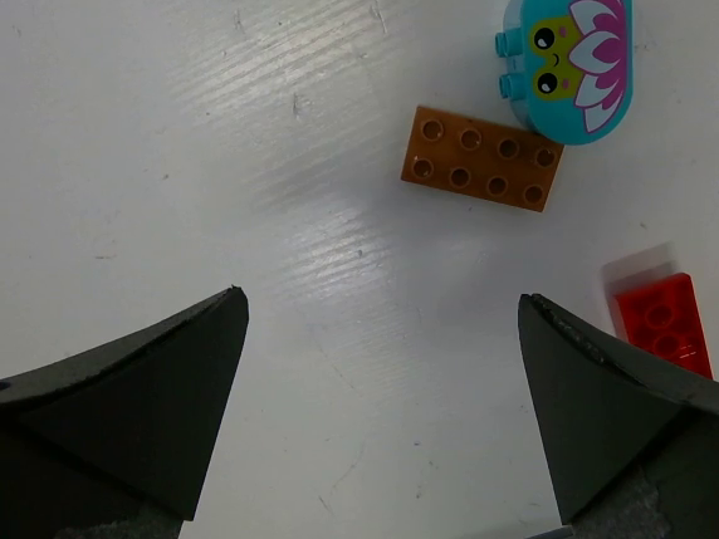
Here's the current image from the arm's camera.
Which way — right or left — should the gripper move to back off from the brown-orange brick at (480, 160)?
Left.
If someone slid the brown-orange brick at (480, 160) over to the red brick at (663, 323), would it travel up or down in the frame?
Down.
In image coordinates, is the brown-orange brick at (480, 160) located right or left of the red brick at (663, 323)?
Left.
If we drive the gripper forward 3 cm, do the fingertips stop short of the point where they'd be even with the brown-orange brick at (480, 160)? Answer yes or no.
Yes.
